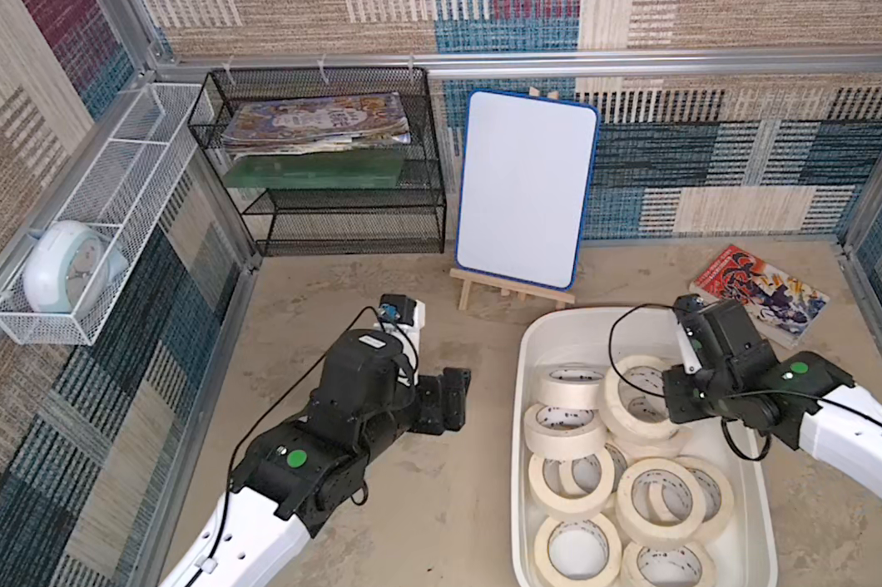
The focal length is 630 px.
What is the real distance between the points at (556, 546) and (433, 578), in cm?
17.0
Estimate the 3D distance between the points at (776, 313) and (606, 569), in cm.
54.7
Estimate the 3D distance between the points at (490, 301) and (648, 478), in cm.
44.2
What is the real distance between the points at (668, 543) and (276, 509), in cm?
51.8
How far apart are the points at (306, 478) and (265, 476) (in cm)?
3.5
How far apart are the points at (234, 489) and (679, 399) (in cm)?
48.2
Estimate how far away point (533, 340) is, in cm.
99.4
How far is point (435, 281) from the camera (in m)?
1.186
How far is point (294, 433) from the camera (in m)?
0.531
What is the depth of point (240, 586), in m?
0.447
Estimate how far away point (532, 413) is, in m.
0.903
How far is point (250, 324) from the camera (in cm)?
112.4
